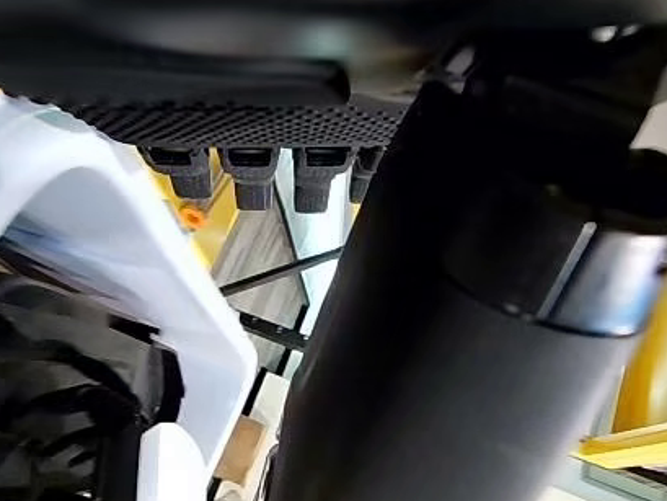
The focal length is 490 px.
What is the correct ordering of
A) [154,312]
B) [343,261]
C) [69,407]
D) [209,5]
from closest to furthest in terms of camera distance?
[209,5] < [343,261] < [69,407] < [154,312]

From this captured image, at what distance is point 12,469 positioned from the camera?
0.27m

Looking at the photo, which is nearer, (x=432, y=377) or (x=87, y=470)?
(x=432, y=377)

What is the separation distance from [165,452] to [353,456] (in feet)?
0.84

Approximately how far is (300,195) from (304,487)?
0.09 metres

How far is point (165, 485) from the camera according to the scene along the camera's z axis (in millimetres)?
275

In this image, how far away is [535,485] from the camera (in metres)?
0.07

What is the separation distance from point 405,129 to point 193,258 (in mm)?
270

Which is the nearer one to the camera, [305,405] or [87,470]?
[305,405]

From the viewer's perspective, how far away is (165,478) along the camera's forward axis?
0.28 meters

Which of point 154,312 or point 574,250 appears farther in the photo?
point 154,312

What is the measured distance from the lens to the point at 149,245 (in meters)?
0.27

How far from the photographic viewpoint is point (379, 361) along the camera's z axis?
0.203 feet

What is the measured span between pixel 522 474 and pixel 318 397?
0.090 ft

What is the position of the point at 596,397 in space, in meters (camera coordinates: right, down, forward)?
(0.031, 0.018, 0.064)

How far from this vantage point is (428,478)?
2.62 inches

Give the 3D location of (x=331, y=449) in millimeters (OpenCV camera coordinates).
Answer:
(0, 27, 68)

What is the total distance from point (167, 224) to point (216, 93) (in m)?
0.22

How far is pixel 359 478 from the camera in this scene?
0.07m

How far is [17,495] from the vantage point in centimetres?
27.7

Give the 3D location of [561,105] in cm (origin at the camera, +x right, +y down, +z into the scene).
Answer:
(2.4, -1.5, 5.4)

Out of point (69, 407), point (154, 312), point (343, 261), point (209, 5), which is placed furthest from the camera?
point (154, 312)

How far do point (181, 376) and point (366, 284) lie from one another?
1.501ft
